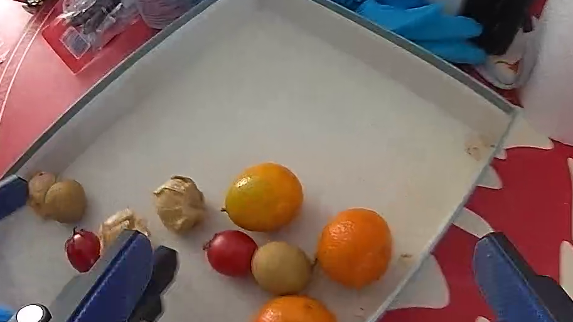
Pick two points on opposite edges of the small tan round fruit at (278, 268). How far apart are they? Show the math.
Real size ≈ 2.7 cm
Opposite edges: (251, 268), (312, 268)
Apparent size = 312 - 251 = 61 px
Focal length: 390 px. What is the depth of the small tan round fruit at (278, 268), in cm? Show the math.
Distance = focal length × real size / apparent size = 390 × 2.7 / 61 = 17.3 cm
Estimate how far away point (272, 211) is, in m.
0.177
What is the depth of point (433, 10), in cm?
21.3
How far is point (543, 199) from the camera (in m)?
0.189
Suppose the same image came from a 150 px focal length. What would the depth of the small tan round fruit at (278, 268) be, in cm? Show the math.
Distance = focal length × real size / apparent size = 150 × 2.7 / 61 = 6.6 cm
